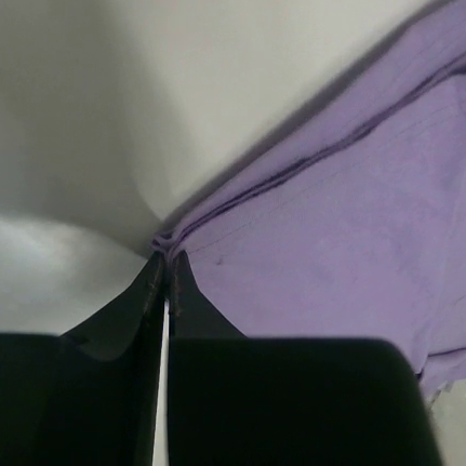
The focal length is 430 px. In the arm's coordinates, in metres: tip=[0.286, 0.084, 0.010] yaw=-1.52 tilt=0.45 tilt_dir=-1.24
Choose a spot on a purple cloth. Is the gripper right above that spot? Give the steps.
Purple cloth: at (382, 223)
Spot straight below the gripper: (166, 254)
Error right in the picture: about 0.105 m
Error up in the picture: about -0.023 m (as if seen from straight overhead; perspective puts the point's pixel above the landing spot)
Picture right, in the arm's axes = (cos(yaw), sin(yaw)) = (cos(-1.52), sin(-1.52)) = (0.051, -0.999)
Picture up, in the arm's axes = (-sin(yaw), cos(yaw)) = (0.999, 0.051)
Move = error right * picture right + error up * picture up = 0.105 * (0.051, -0.999) + (-0.023) * (0.999, 0.051) = (-0.018, -0.106) m
New position = tip + move = (0.286, 0.084) + (-0.018, -0.106) = (0.268, -0.022) m
Length of the move = sqrt((-0.018)^2 + (-0.106)^2) = 0.108 m
Lined up (within 0.02 m)? 0.108 >= 0.02, so no
